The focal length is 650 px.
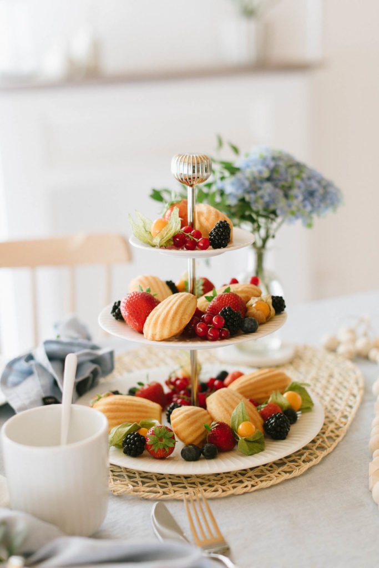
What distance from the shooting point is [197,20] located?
306 cm

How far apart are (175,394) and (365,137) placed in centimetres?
263

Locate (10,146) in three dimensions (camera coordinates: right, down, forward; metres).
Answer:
(-0.77, -0.59, 2.79)

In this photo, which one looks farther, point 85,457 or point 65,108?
point 65,108

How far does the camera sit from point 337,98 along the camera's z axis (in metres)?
3.30

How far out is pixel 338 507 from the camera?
0.82m

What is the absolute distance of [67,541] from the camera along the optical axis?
656 mm

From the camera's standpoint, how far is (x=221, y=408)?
3.10 feet

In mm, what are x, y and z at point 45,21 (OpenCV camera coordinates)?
(-654, -1189, 2941)

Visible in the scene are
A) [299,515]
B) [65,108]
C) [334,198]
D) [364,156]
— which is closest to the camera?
[299,515]

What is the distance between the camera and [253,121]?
3.04 metres

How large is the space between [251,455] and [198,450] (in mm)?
73

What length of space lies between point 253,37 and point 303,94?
0.35m

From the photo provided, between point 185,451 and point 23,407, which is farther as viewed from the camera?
point 23,407

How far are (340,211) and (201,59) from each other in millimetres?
1075

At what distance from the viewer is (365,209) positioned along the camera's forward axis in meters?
3.49

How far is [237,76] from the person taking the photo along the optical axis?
9.60 feet

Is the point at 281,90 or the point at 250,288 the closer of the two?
the point at 250,288

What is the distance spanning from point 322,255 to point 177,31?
1394mm

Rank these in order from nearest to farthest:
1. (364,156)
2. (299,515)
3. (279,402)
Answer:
(299,515) → (279,402) → (364,156)

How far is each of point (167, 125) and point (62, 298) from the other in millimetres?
929

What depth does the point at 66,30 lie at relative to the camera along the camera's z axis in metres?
2.96

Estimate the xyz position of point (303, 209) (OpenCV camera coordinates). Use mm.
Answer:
(232, -150, 1313)
